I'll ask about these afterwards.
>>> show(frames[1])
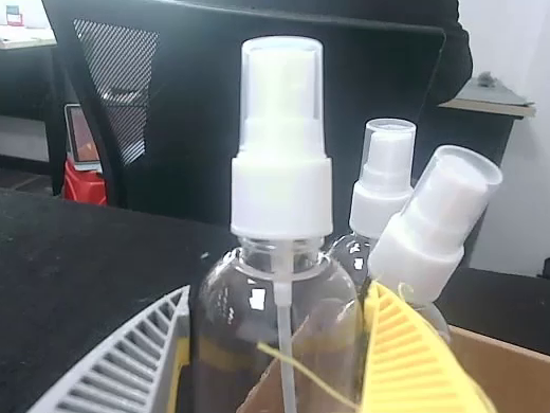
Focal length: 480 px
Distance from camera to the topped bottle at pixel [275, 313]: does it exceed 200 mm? No.
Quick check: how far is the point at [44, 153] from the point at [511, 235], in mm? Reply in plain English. Estimated: 1753 mm.
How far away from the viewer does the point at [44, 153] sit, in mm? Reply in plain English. It's 1899 mm away.
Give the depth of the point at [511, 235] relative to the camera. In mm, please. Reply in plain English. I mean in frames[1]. It's 1634 mm away.
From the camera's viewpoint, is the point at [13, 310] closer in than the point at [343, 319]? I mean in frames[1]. No.
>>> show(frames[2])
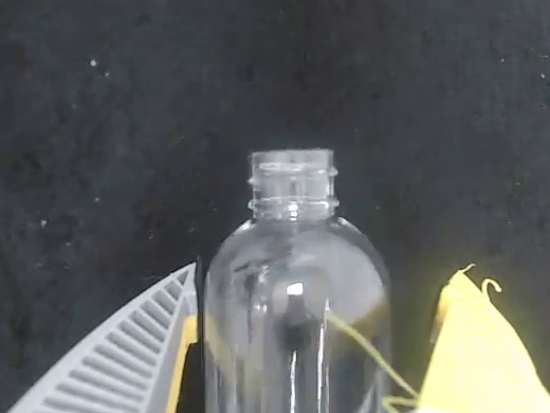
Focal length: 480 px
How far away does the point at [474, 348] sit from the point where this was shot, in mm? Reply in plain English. It's roughly 101 mm from the lens.
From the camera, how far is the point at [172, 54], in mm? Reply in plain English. Depth: 132 mm.
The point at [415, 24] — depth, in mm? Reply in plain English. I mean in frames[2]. Looks like 168 mm.
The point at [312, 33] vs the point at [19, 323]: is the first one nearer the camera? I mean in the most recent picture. No.
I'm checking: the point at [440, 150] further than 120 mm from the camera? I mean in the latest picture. Yes.
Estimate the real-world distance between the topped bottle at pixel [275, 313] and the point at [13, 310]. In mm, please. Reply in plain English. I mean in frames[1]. About 245 mm, straight-line.
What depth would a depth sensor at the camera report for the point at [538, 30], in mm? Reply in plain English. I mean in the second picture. Somewhere near 194 mm.
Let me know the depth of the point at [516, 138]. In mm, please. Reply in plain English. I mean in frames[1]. 1542 mm from the camera.
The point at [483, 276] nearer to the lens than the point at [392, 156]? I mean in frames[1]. No.
